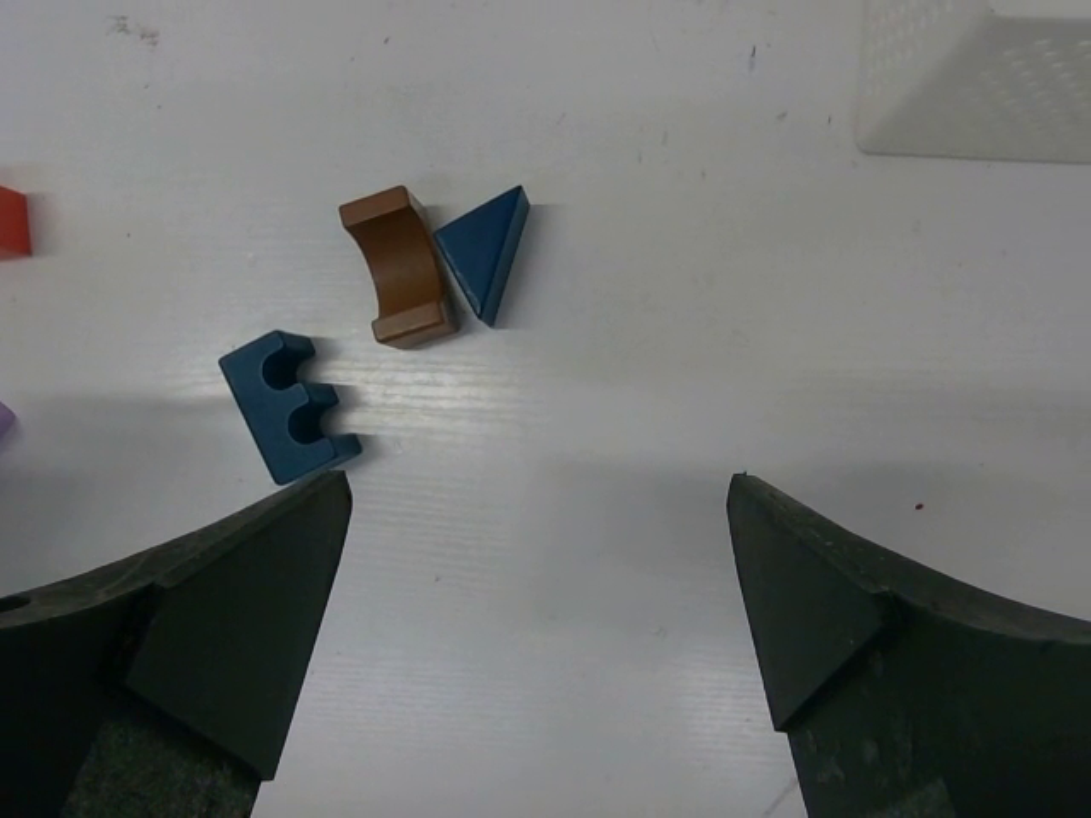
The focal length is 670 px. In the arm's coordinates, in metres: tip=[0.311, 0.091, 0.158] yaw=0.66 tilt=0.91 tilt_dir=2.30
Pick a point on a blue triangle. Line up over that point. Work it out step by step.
Blue triangle: at (479, 242)
Where the gripper would land: (579, 461)
Gap right in the picture ≈ -0.038 m
Gap up in the picture ≈ 0.088 m
Picture right, in the arm's axes = (cos(yaw), sin(yaw)) = (cos(0.66), sin(0.66)) = (0.790, 0.613)
Picture up, in the arm's axes = (-sin(yaw), cos(yaw)) = (-0.613, 0.790)
Move = gap right × picture right + gap up × picture up = -0.038 × (0.790, 0.613) + 0.088 × (-0.613, 0.790) = (-0.084, 0.046) m
Goal = tip + move = (0.311, 0.091) + (-0.084, 0.046) = (0.227, 0.137) m
Distance to move = √((-0.084)² + 0.046²) = 0.096 m
Lined up before the move (within 0.02 m)? 0.096 ≥ 0.02, so no
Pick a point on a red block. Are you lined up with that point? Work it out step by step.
Red block: at (12, 247)
Where the gripper would land: (579, 461)
Gap right in the picture ≈ -0.257 m
Gap up in the picture ≈ 0.096 m
Picture right, in the arm's axes = (cos(yaw), sin(yaw)) = (cos(0.66), sin(0.66)) = (0.790, 0.613)
Picture up, in the arm's axes = (-sin(yaw), cos(yaw)) = (-0.613, 0.790)
Move = gap right × picture right + gap up × picture up = -0.257 × (0.790, 0.613) + 0.096 × (-0.613, 0.790) = (-0.262, -0.082) m
Goal = tip + move = (0.311, 0.091) + (-0.262, -0.082) = (0.049, 0.009) m
Distance to move = √((-0.262)² + (-0.082)²) = 0.275 m
Lined up (within 0.02 m)? 0.275 ≥ 0.02, so no
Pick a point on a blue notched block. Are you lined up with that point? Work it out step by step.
Blue notched block: at (282, 409)
Where the gripper would land: (579, 461)
Gap right in the picture ≈ -0.120 m
Gap up in the picture ≈ 0.022 m
Picture right, in the arm's axes = (cos(yaw), sin(yaw)) = (cos(0.66), sin(0.66)) = (0.790, 0.613)
Picture up, in the arm's axes = (-sin(yaw), cos(yaw)) = (-0.613, 0.790)
Move = gap right × picture right + gap up × picture up = -0.120 × (0.790, 0.613) + 0.022 × (-0.613, 0.790) = (-0.108, -0.056) m
Goal = tip + move = (0.311, 0.091) + (-0.108, -0.056) = (0.203, 0.035) m
Distance to move = √((-0.108)² + (-0.056)²) = 0.122 m
Lined up (within 0.02 m)? 0.122 ≥ 0.02, so no
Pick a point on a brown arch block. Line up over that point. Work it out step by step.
Brown arch block: at (384, 222)
Where the gripper would land: (579, 461)
Gap right in the picture ≈ -0.078 m
Gap up in the picture ≈ 0.099 m
Picture right, in the arm's axes = (cos(yaw), sin(yaw)) = (cos(0.66), sin(0.66)) = (0.790, 0.613)
Picture up, in the arm's axes = (-sin(yaw), cos(yaw)) = (-0.613, 0.790)
Move = gap right × picture right + gap up × picture up = -0.078 × (0.790, 0.613) + 0.099 × (-0.613, 0.790) = (-0.122, 0.030) m
Goal = tip + move = (0.311, 0.091) + (-0.122, 0.030) = (0.189, 0.121) m
Distance to move = √((-0.122)² + 0.030²) = 0.126 m
Lined up before the move (within 0.02 m)? 0.126 ≥ 0.02, so no
